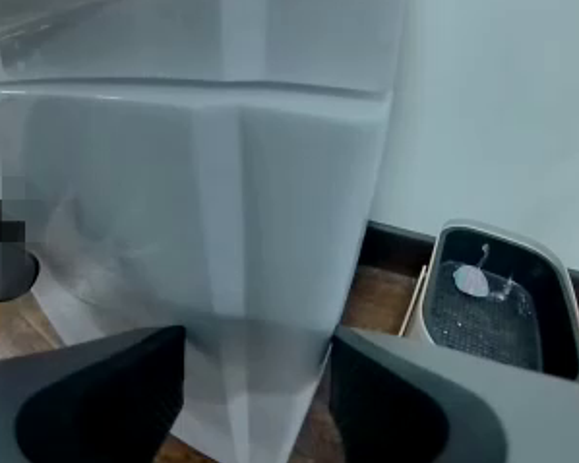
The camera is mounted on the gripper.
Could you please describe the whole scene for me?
A large, glossy, pale object with a curved front and a horizontal seam stands on a brown floor beside a pale wall with a dark strip along its base. To the right is an open container with a dark inside and a light rim, holding a small pale item. Two dark-padded gripper fingers reach in from the bottom of the view.
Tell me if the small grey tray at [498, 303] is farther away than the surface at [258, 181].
yes
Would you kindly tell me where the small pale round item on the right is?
It is inside the open container with the dark interior.
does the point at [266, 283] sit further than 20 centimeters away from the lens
no
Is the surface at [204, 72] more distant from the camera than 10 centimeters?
no
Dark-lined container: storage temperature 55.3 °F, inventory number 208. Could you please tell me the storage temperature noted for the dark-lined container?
The noted storage temperature is 55.3 °F.
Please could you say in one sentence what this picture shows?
The picture shows a gripper in front of a big, shiny, pale object, with a dark-lined open container on the right near a wall.
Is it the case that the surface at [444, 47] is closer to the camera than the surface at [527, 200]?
yes
